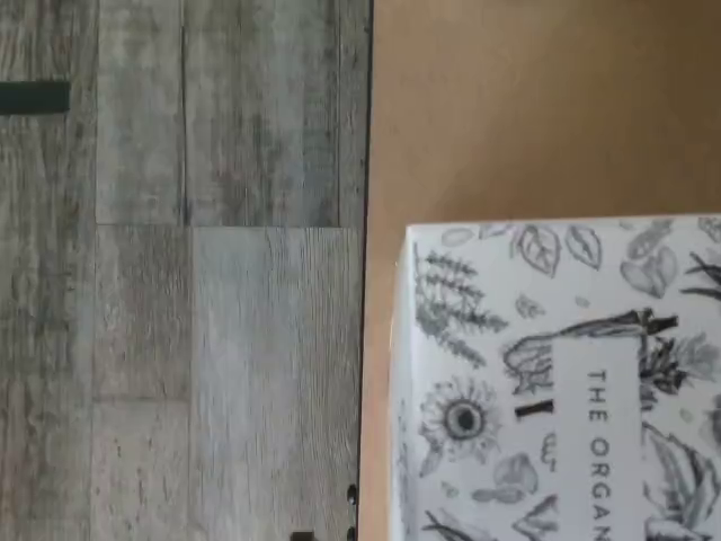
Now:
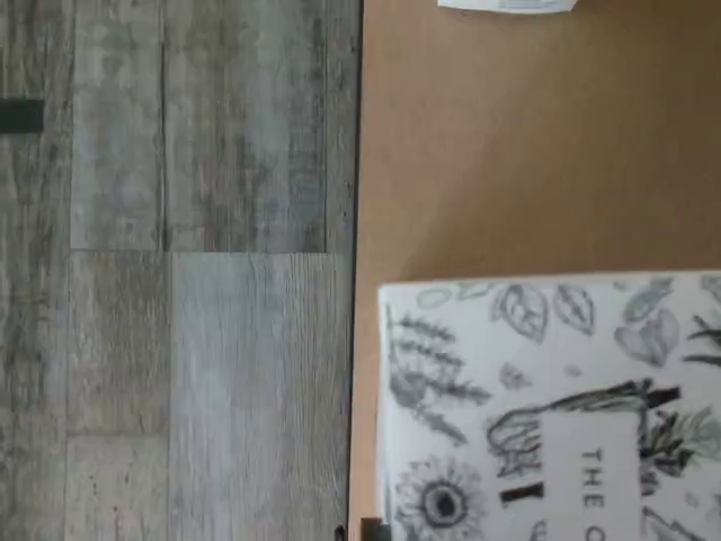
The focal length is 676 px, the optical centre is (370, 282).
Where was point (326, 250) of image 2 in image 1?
[339, 224]
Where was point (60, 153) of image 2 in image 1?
[85, 133]
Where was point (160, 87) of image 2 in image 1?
[180, 68]
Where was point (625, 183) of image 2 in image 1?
[627, 153]
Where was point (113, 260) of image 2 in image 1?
[136, 234]
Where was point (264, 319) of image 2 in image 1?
[280, 291]
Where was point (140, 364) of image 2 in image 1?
[162, 333]
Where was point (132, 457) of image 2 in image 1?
[155, 421]
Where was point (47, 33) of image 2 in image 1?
[73, 17]
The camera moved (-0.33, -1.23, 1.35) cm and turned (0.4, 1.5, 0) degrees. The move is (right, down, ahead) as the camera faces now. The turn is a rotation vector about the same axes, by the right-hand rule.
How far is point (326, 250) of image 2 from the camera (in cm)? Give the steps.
Match in image 1: (339, 224)
Lens distortion: small
With the camera's turn undone = (339, 224) rotated by (-0.4, -1.5, 0) degrees = (321, 229)
Disparity in y = 229 - 250 = -21 px
Pixels from centre = 229 - 282 = -53 px
Depth = (focal length · move down - pixels from centre · move ahead) / disparity = (676 · (-1.23) - (-53) · 1.35) / (-21) = (-831.48 - (-71.55)) / (-21) = -759.93 / (-21) = 36.2 cm
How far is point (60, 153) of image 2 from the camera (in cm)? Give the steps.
Match in image 1: (85, 133)
Lens distortion: small
With the camera's turn undone = (85, 133) rotated by (-0.4, -1.5, 0) degrees = (64, 136)
Disparity in y = 136 - 153 = -17 px
Pixels from centre = 136 - 282 = -146 px
Depth = (focal length · move down - pixels from centre · move ahead) / disparity = (676 · (-1.23) - (-146) · 1.35) / (-17) = (-831.48 - (-197.1)) / (-17) = -634.38 / (-17) = 37.3 cm
